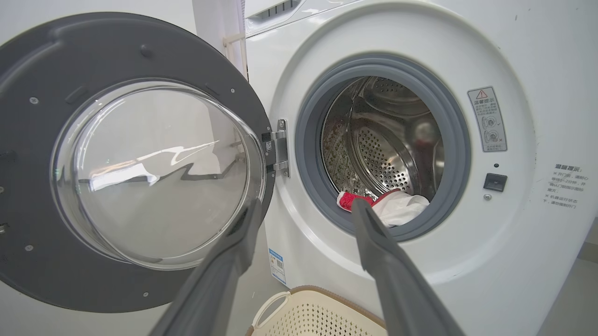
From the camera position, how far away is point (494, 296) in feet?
1.033

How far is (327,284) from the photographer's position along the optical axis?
22.77 inches

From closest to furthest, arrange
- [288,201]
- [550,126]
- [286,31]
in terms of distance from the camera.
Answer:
[550,126]
[286,31]
[288,201]

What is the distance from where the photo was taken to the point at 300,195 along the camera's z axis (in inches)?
22.79

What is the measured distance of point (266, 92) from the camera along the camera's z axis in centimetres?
52.8

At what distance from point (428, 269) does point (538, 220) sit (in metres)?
0.179

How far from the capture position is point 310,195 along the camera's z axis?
0.552m

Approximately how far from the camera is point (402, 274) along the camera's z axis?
0.222ft

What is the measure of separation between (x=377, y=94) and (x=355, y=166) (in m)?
0.258

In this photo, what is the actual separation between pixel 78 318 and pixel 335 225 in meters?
0.809

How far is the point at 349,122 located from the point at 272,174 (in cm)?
41.2

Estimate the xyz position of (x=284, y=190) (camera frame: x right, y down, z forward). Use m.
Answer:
(-0.031, 0.013, 0.608)

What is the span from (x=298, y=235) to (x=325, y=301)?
0.172 m

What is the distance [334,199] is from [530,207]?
1.141ft

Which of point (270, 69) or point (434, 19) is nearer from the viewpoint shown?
point (434, 19)

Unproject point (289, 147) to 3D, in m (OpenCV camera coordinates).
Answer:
(-0.016, -0.093, 0.552)

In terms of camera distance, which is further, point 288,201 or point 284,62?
point 288,201

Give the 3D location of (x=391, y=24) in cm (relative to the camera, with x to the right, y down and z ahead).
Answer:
(13.7, -23.3, 32.4)

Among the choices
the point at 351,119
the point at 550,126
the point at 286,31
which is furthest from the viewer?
the point at 351,119

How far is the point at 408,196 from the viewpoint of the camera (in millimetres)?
457

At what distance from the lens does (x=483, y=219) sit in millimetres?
315

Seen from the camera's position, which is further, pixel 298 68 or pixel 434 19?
pixel 298 68

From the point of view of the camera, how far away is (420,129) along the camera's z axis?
675mm
